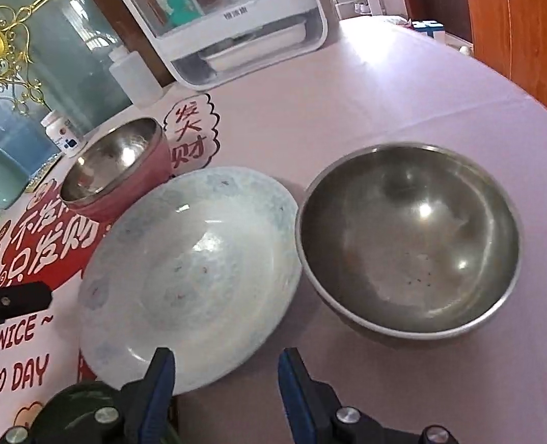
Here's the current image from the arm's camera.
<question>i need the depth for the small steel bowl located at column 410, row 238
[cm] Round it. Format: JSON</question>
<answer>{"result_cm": 16}</answer>
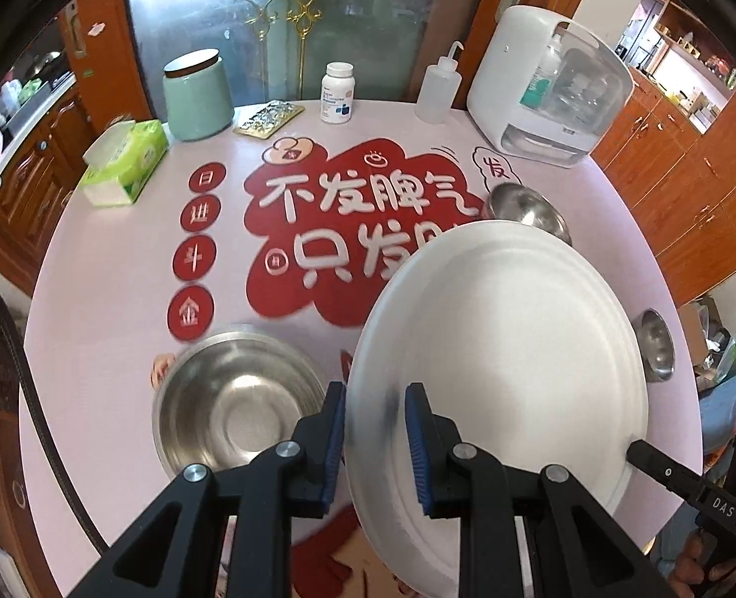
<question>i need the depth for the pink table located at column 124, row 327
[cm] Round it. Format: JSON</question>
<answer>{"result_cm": 26}</answer>
